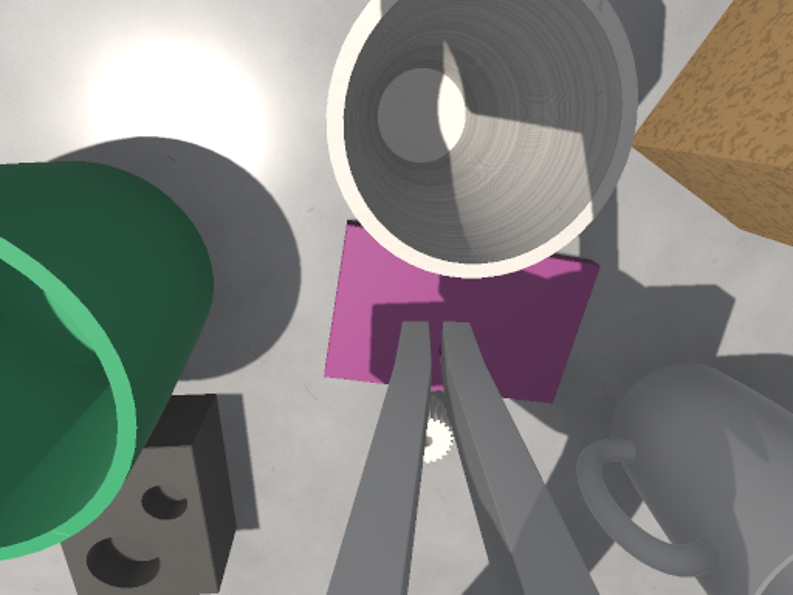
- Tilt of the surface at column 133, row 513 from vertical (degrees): 90°
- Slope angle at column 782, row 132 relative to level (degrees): 90°
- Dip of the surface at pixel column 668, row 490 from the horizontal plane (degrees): 88°
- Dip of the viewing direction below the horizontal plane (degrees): 68°
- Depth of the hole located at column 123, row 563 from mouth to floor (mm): 13 millimeters
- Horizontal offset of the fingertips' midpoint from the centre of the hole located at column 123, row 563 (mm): 169 millimeters
